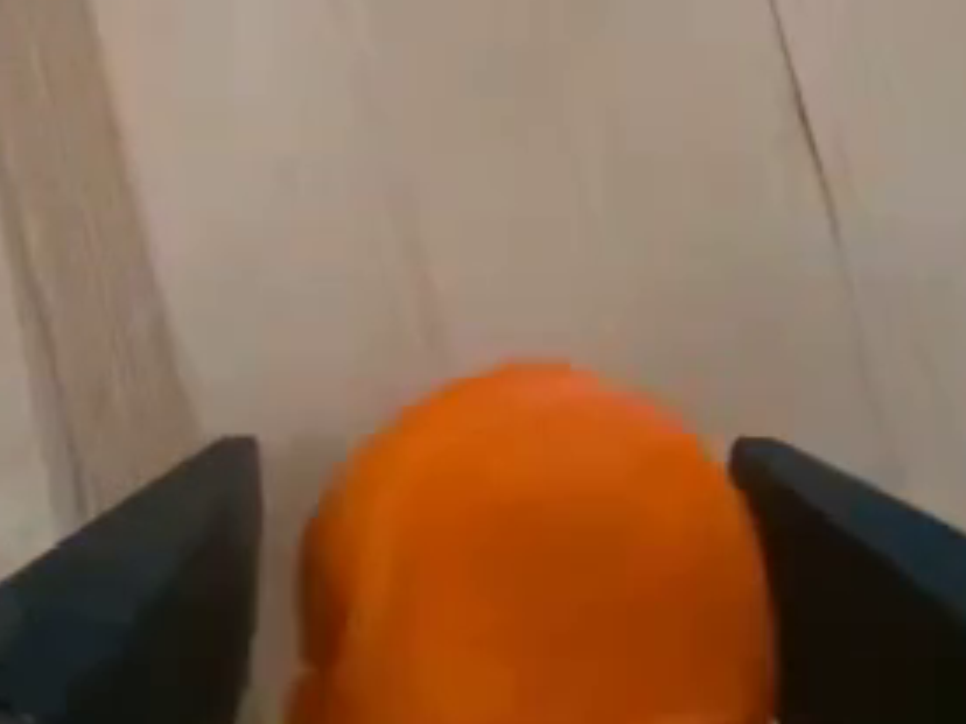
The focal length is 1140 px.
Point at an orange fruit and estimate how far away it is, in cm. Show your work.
Location: (530, 711)
Edge pixels: (299, 592), (770, 632)
Span in pixels = √((770 − 299)² + (632 − 592)²) = 473 px
True span ≈ 3.8 cm
Distance = focal length × true span ÷ span in pixels = 1140 × 3.8 ÷ 473 = 9.2 cm
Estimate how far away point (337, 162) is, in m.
0.125
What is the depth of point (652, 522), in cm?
8.9
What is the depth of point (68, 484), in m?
0.118
